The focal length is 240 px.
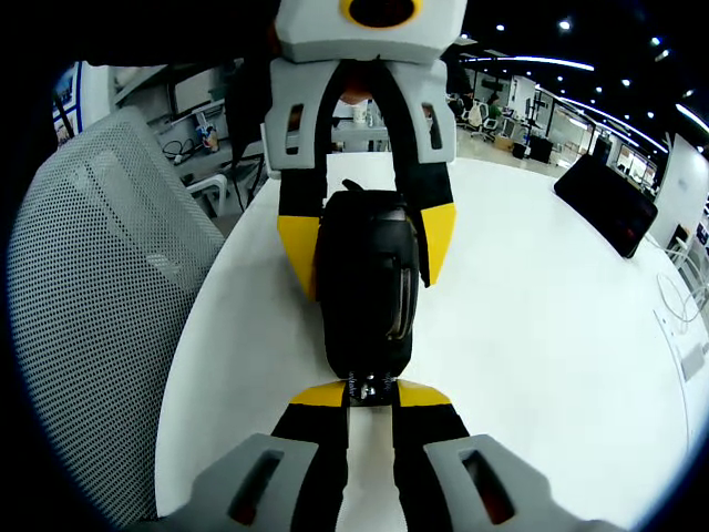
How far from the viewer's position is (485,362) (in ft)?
0.425

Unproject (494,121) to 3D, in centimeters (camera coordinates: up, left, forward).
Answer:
(287.2, -249.1, 326.4)

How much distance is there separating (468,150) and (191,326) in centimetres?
370.7

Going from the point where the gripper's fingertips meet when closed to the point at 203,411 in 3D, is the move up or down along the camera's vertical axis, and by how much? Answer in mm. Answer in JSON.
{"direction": "down", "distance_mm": 25}

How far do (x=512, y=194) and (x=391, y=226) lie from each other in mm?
338

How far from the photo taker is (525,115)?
3.115 m

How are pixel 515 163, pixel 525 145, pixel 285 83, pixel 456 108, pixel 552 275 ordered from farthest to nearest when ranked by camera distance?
pixel 456 108 → pixel 525 145 → pixel 515 163 → pixel 552 275 → pixel 285 83

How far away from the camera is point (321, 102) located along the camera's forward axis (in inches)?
3.37

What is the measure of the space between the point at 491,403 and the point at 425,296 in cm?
9.1

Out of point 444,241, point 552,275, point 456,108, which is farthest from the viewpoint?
point 456,108

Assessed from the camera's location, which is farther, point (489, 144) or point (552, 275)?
point (489, 144)

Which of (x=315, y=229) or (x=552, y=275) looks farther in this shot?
(x=552, y=275)

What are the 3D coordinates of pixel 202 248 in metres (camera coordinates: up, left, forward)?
(0.025, 0.166, 0.201)

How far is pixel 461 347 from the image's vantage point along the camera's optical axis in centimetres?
13.9

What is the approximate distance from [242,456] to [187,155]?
1.448 metres

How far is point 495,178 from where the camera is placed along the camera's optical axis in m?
0.355

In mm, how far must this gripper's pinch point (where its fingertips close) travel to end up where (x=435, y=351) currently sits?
45

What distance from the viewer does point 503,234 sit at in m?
0.230

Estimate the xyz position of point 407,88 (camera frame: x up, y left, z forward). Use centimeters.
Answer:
(8.9, -2.1, 8.6)

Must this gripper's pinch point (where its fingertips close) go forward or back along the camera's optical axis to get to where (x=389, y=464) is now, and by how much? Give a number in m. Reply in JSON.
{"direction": "back", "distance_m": 0.035}

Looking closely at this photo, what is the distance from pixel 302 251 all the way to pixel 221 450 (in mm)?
126

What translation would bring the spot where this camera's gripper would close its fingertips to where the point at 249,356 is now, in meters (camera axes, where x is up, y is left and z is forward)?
(0.007, 0.078, 0.009)

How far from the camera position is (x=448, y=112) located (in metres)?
0.095

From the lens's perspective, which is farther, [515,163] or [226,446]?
[515,163]

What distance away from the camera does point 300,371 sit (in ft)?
0.423

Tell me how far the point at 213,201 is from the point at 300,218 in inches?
47.10

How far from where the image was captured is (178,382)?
11.3 cm
